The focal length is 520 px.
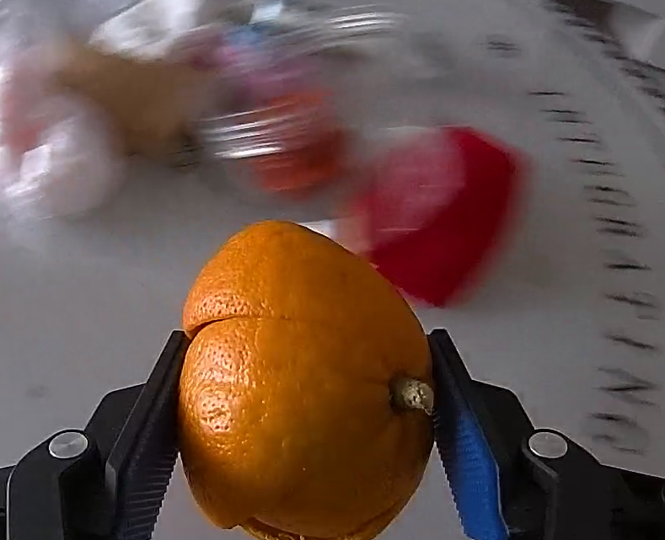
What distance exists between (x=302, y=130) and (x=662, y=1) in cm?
146.3

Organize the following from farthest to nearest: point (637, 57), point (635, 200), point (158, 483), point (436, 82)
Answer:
point (637, 57), point (436, 82), point (635, 200), point (158, 483)

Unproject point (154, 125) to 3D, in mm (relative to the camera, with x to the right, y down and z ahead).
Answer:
(-75, -61, 206)

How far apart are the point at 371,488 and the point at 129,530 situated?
0.153ft

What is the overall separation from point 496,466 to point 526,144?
0.248 meters

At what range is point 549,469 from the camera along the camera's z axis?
0.070 meters

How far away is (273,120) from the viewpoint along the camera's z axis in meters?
0.191

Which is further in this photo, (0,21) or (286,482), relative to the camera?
(0,21)

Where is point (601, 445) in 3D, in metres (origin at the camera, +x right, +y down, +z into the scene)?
(0.108, 0.072, 0.181)

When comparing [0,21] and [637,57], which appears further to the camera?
[637,57]

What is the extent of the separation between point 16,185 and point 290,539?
17.5cm

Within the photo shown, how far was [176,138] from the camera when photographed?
0.209 metres

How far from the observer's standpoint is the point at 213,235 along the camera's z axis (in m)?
0.218

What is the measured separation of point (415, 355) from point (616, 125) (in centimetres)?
29.5

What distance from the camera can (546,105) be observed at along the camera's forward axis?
31.0 cm

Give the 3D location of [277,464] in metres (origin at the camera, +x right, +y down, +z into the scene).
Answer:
(-0.010, 0.035, 0.089)

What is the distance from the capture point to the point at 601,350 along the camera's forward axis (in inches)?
8.18

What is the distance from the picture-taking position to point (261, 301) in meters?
0.103

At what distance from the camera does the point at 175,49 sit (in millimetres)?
250

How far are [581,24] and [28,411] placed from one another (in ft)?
1.613

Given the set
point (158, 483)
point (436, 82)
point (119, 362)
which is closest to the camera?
point (158, 483)

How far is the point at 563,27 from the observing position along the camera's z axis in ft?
1.259

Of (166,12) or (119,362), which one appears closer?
(119,362)
